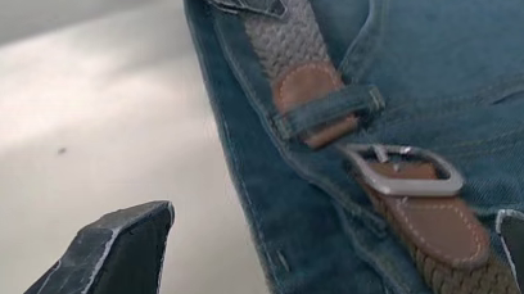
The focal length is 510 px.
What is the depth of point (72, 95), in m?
0.269
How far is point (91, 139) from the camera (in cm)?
24.8
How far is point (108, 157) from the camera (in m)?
0.240
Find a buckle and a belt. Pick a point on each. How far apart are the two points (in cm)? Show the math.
Buckle: at (358, 153), depth ≈ 20.9 cm
Belt: at (412, 185), depth ≈ 19.0 cm
Offset across the image ≈ 2.2 cm
Depth offset = 20.9 - 19.0 = 1.9 cm
Distance = √(offset across the image² + depth offset²) = √(2.2² + 1.9²) = 2.9 cm
